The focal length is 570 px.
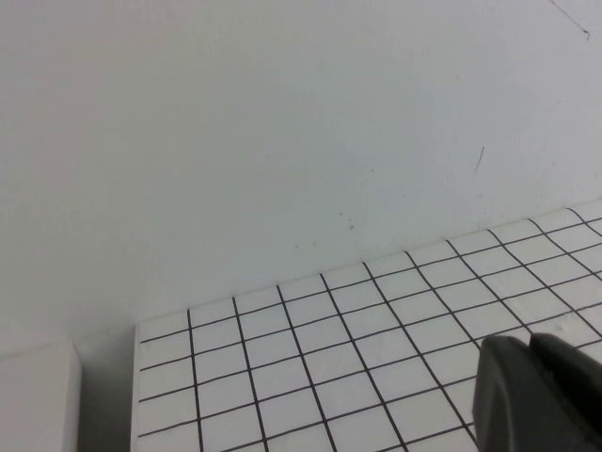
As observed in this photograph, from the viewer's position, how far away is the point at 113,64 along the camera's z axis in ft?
1.614

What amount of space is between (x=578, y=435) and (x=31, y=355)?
652mm

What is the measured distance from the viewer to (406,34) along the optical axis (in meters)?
0.543

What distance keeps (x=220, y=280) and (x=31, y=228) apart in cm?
20.0

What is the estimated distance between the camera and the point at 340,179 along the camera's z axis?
2.003 feet

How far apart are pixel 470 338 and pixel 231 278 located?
264 millimetres

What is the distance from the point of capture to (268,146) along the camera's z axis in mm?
569

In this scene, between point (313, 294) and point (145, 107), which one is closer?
point (145, 107)

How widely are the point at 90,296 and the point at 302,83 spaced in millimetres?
316

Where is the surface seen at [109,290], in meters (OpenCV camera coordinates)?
(-0.202, 0.061, 0.613)

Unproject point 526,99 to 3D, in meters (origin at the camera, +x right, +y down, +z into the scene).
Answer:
(0.245, -0.144, 0.613)

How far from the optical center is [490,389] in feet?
0.339

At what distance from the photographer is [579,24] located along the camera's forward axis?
1.906 ft

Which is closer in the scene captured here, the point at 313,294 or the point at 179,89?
the point at 179,89

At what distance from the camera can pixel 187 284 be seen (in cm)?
63.4

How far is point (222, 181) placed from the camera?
57.7 cm

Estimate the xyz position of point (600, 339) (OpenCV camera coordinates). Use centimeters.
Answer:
(28.1, 9.8, 53.1)

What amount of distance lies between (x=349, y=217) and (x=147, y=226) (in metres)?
0.220

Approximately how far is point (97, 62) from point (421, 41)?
0.299 metres

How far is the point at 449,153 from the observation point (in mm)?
627
